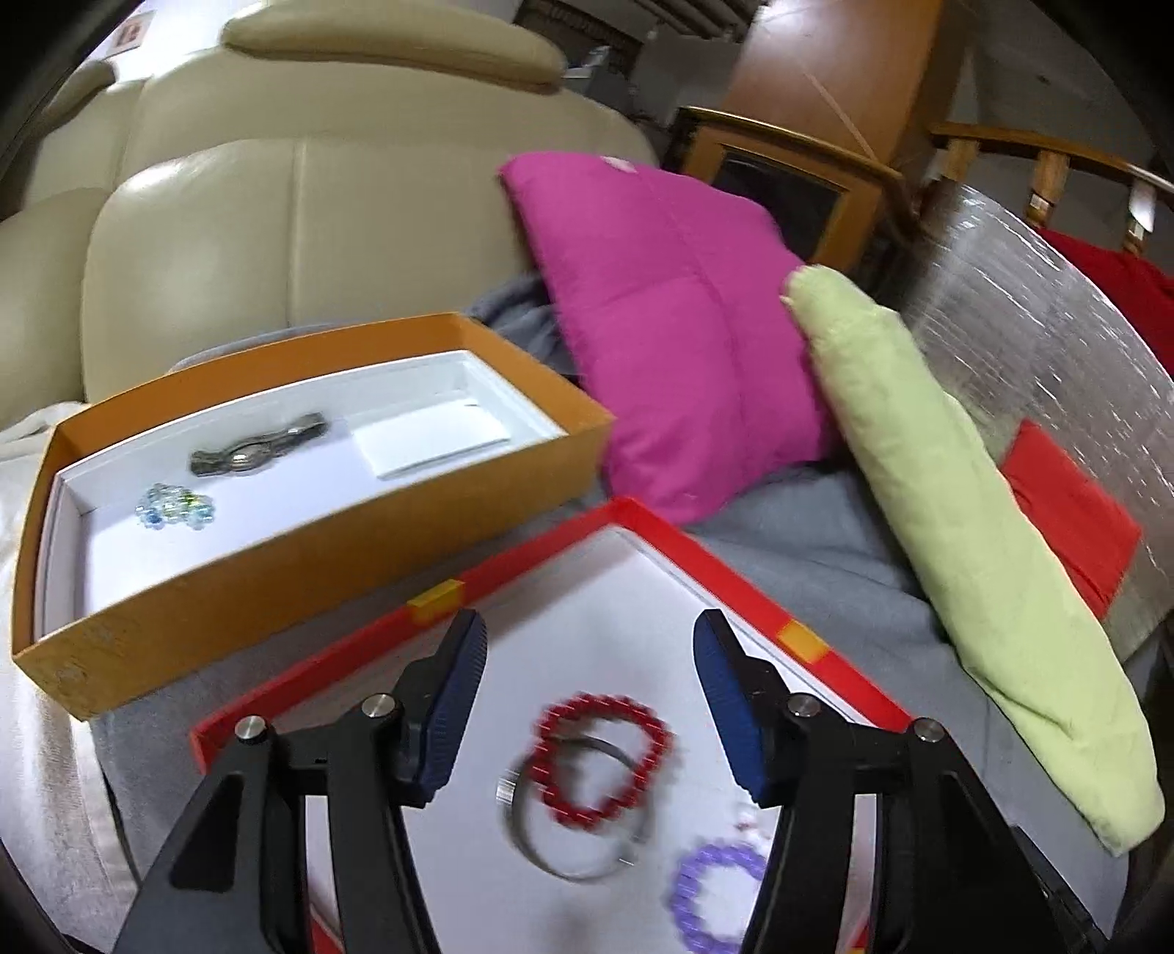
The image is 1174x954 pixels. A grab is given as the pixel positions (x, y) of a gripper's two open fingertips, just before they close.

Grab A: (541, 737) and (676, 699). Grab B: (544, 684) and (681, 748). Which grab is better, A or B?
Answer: B

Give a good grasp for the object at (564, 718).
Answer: [[530, 696], [664, 814]]

